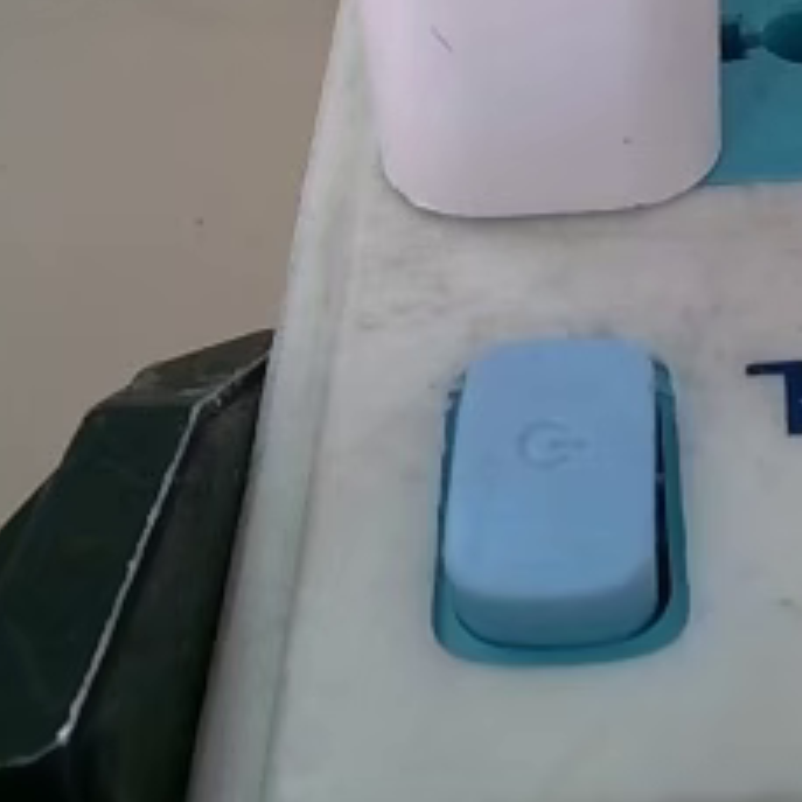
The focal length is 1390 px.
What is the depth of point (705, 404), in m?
0.077
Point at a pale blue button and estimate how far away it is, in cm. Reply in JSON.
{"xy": [558, 474], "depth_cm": 7.0}
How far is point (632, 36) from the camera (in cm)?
8.3
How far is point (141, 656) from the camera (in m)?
0.064
